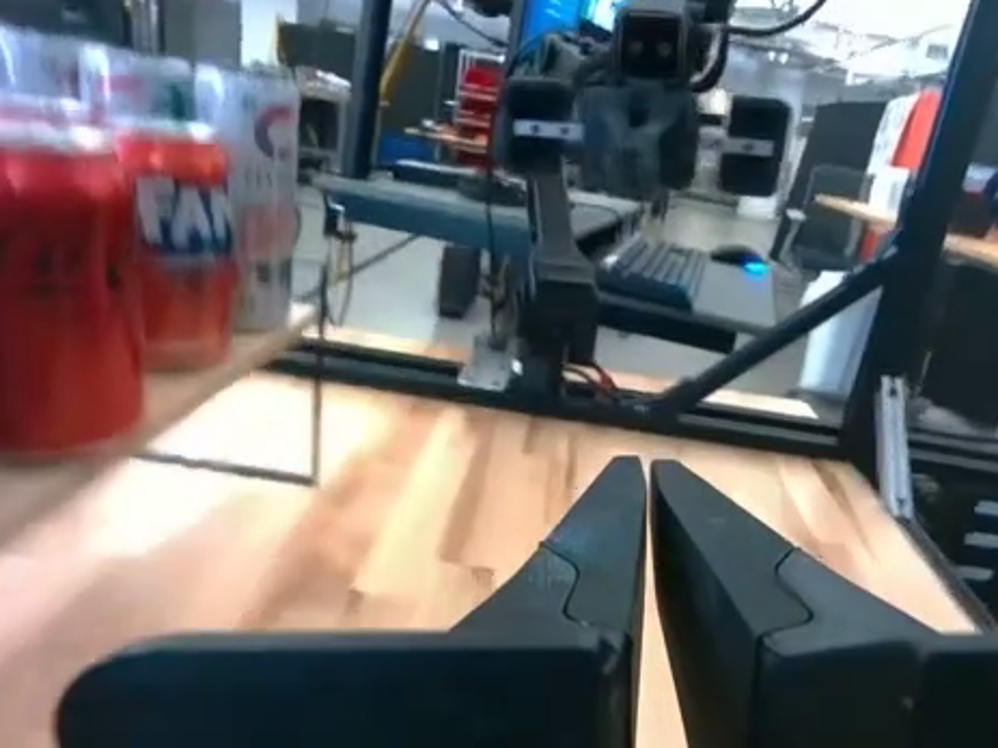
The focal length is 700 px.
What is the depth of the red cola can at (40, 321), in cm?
25.2
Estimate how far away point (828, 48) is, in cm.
402.0
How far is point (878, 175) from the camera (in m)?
3.516
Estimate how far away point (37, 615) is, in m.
0.384
